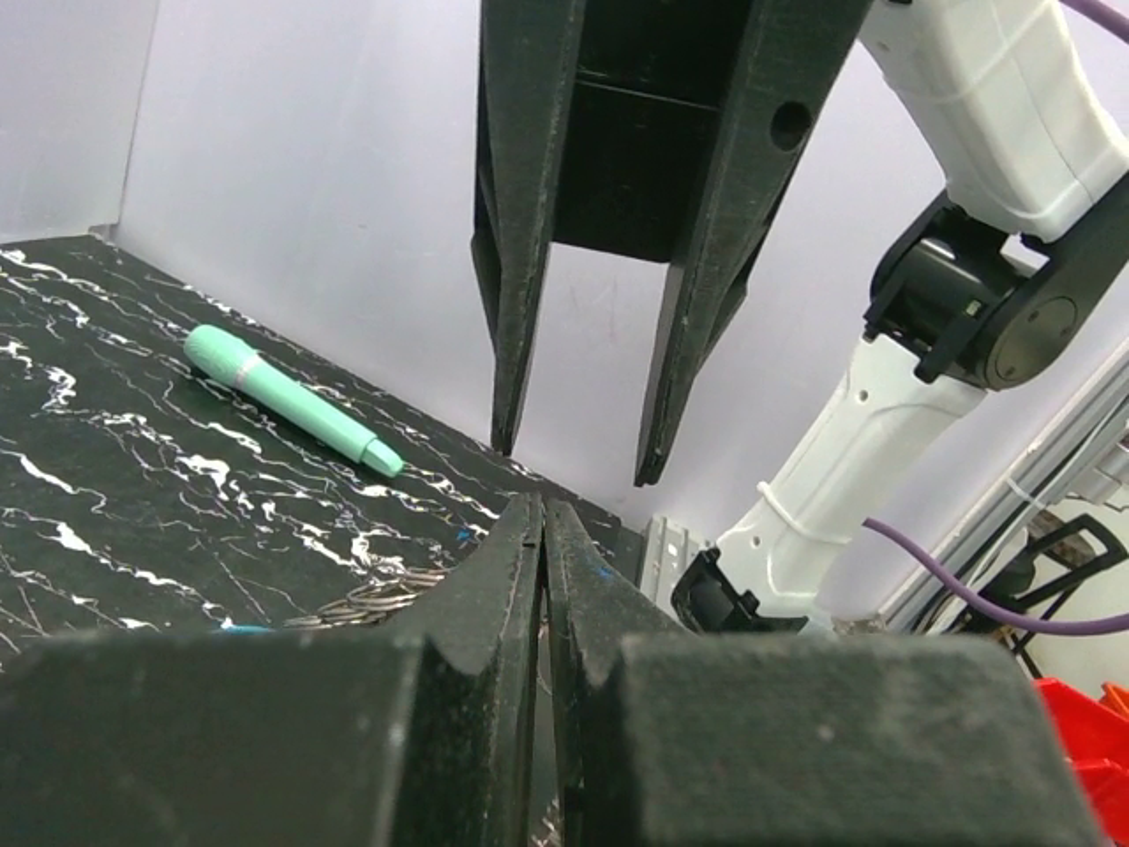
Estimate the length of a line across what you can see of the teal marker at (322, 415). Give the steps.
Actual span ≈ 23.1 cm
Edge pixels: (189, 337), (402, 462)
Span in pixels = sqrt((402 - 189)^2 + (462 - 337)^2) = 247 px
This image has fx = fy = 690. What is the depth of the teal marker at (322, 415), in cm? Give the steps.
Depth = focal length * actual span / span in pixels = 690 * 23.1 / 247 = 64.5 cm
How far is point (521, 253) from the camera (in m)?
0.149
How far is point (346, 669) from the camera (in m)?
0.036
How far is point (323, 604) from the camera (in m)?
0.494
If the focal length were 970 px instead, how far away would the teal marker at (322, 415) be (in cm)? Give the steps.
Depth = focal length * actual span / span in pixels = 970 * 23.1 / 247 = 90.7 cm
